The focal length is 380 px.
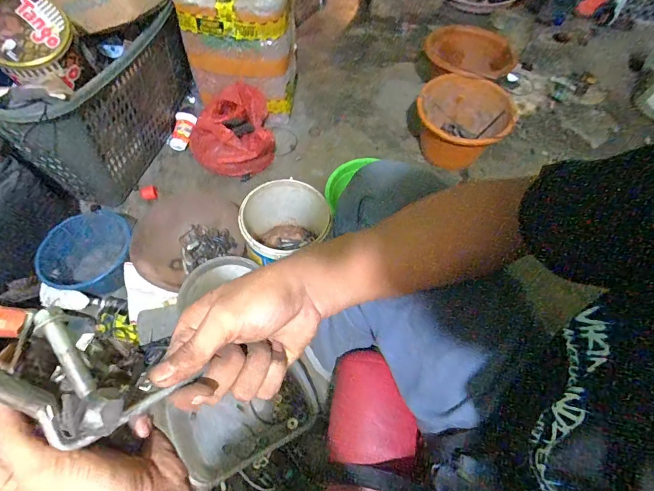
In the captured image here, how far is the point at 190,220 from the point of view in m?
0.912

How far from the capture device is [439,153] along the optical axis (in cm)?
107.2

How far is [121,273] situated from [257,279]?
0.660m

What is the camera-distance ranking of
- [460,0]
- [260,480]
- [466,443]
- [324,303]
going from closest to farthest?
[324,303] → [466,443] → [260,480] → [460,0]

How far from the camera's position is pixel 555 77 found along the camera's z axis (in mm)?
1304

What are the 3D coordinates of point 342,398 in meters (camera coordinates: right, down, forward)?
(0.022, 0.227, 0.571)

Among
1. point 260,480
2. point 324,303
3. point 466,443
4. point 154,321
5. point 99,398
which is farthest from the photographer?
point 154,321

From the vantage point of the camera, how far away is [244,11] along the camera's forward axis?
2.798ft

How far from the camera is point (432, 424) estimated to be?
48.3 centimetres

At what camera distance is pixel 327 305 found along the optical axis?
12.00 inches

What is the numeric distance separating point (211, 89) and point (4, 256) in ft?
2.028

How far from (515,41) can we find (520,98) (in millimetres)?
275

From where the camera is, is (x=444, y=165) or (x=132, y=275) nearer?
(x=132, y=275)

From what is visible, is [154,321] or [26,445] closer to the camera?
[26,445]

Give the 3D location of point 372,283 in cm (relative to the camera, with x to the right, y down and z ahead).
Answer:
(3.8, 3.2, 32.1)

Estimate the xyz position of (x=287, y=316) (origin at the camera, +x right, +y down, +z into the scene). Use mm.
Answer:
(-28, 50, 271)

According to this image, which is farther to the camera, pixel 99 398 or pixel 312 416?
pixel 312 416

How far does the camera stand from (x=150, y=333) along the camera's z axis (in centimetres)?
78.3

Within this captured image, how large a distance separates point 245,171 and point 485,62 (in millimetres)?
969

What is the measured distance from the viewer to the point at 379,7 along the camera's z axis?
133.7 cm

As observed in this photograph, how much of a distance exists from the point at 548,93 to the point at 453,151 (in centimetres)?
51.1

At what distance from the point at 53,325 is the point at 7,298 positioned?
28.10 inches

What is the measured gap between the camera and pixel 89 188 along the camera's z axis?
2.916 feet
